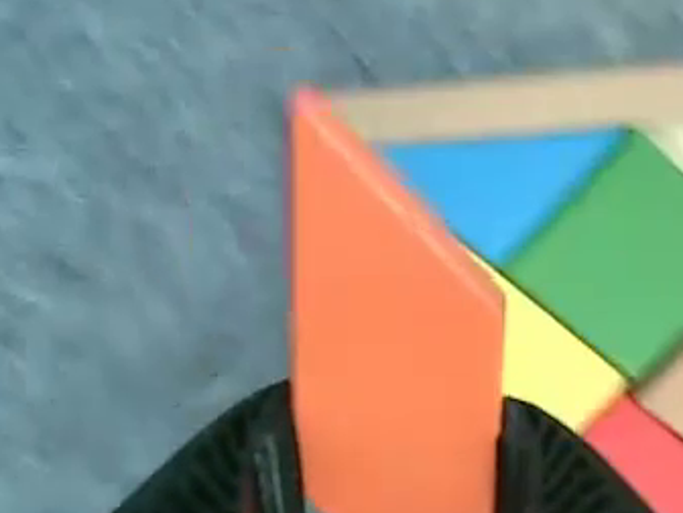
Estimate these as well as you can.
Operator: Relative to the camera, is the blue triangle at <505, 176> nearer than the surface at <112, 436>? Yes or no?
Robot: Yes.
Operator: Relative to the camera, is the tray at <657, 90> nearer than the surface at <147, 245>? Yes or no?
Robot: Yes.
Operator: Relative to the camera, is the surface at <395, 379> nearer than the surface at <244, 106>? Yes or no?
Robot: Yes.
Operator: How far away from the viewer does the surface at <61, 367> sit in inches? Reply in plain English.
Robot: The surface at <61, 367> sits about 7.7 inches away.
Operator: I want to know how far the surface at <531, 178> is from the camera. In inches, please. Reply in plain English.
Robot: 6.5 inches or so.
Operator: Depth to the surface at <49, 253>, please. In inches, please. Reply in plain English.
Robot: 7.4 inches or so.
